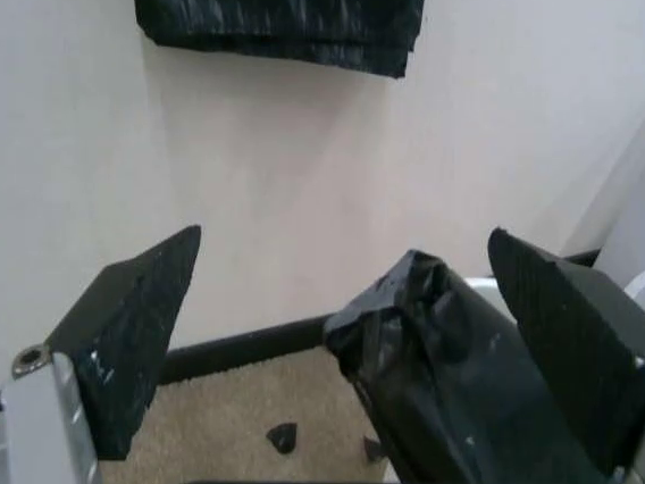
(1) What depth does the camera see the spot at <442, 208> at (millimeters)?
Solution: 692 mm
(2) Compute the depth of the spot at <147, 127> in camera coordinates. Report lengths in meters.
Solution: 0.420 m
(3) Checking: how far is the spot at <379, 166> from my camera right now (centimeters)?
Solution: 58.7 cm
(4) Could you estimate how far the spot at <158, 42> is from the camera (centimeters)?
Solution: 34.9 cm
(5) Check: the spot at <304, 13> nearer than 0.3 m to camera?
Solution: no
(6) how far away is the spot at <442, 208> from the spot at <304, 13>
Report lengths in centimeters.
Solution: 41.7 cm
